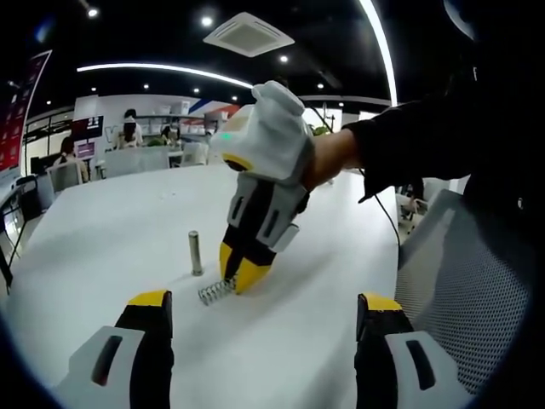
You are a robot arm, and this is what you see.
Operator: Depth comparison between pixel (172, 92) and pixel (192, 333): which is farther?
Robot: pixel (172, 92)
Operator: How far back from the lens is pixel (137, 247) in m? Number only.
Robot: 0.231
Operator: What's the depth of pixel (217, 319) in this frame in m? Number only.
Robot: 0.149
Operator: farther from camera: pixel (293, 274) or pixel (304, 349)?
Robot: pixel (293, 274)
Operator: Depth estimate for pixel (133, 182), please. Report lengths in m. Number only.
Robot: 0.624
Operator: In three-dimensional space, how far apart are pixel (304, 349) and pixel (172, 92) in m? Number only.
Robot: 5.256
